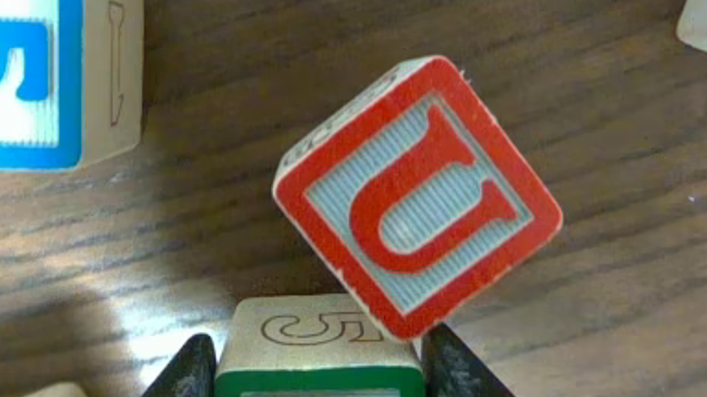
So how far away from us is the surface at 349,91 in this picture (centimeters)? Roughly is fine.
Approximately 11cm.
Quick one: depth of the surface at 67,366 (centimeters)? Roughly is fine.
11cm from the camera.
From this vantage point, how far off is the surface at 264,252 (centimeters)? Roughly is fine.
Estimated at 11cm.
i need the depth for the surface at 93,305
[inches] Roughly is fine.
Its depth is about 4in.
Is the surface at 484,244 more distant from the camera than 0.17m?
no
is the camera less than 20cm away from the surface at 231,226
yes
